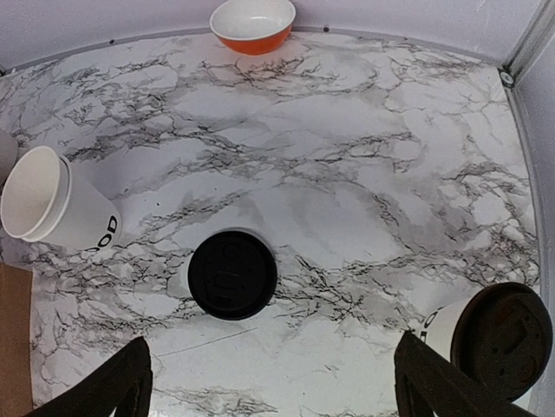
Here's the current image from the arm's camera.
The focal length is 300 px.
[request] Measuring x from the photo's centre, increasing to the left, is the marble's horizontal error negative or positive?
[reply] Negative.
[request] If a tool sweeps the cup leftward in the camera image, does the cup get closer to the marble?
[reply] Yes.
[request] Camera's view: is leftward or rightward the way to push the black lid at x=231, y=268 so it ends up touching the cup?
[reply] Rightward.
[request] Turn the image a quarter turn anticlockwise: which of the cup or the marble is then nearer the right-hand edge?
[reply] The cup.
[request] Judging sizes from this photo as if everything were the same distance away, would you underestimate or overestimate the size of the cup relative to the black lid?
[reply] Overestimate.
